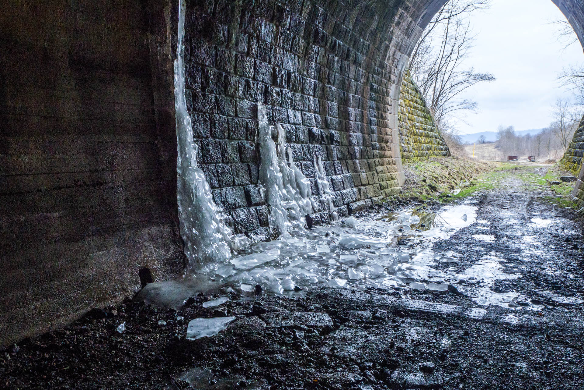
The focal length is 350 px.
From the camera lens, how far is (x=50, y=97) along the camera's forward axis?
266 centimetres

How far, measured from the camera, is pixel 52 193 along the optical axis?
267 centimetres

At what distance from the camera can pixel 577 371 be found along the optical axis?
2.01 metres

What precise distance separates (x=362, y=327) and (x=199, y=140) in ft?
9.37

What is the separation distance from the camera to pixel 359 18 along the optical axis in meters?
6.97

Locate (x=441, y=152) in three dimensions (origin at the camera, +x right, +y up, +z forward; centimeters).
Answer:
(716, 204, 1692)

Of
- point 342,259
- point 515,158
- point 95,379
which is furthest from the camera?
point 515,158

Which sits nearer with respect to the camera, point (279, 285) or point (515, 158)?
point (279, 285)

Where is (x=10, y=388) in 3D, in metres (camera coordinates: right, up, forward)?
(-1.59, -1.09, 2.00)

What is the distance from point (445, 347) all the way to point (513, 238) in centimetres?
374

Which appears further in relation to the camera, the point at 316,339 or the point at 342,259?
the point at 342,259

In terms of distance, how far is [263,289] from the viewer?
345cm

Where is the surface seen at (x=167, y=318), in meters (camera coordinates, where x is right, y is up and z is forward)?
(-0.99, -0.99, 2.83)

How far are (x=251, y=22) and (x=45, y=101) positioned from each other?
9.90ft

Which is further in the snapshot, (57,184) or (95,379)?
(57,184)

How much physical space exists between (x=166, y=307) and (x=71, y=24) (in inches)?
93.7

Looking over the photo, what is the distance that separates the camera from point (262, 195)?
519cm

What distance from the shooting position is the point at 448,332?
8.29ft

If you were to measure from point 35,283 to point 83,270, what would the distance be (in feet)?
1.12

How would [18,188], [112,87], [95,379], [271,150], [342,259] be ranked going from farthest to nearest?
1. [271,150]
2. [342,259]
3. [112,87]
4. [18,188]
5. [95,379]

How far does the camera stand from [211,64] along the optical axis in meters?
4.43

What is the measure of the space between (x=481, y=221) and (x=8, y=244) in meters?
6.90

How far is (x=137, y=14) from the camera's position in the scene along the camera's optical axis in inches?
124
